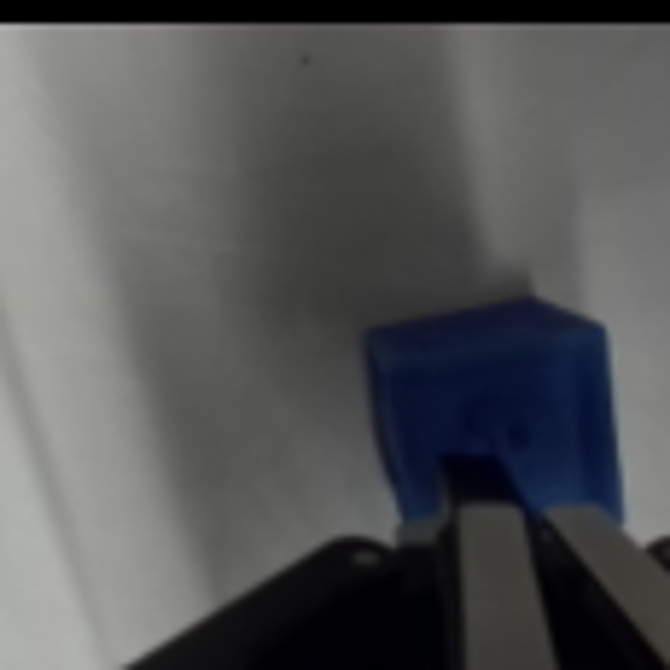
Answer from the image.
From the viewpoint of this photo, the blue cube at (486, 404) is 0.172 meters away.
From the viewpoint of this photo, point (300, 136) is 0.208 meters away.
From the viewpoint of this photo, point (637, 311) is 0.219 meters away.
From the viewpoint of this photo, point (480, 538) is 0.107 meters away.
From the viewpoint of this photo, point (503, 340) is 0.176 meters away.
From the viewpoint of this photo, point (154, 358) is 0.216 meters away.
